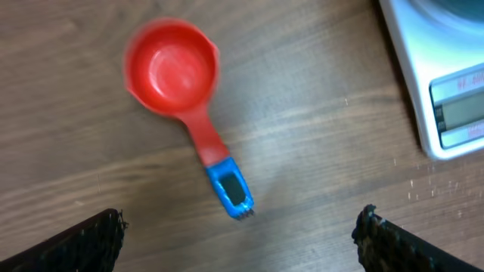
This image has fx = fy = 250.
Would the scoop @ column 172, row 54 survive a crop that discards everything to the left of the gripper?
no
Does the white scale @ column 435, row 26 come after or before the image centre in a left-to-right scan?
after
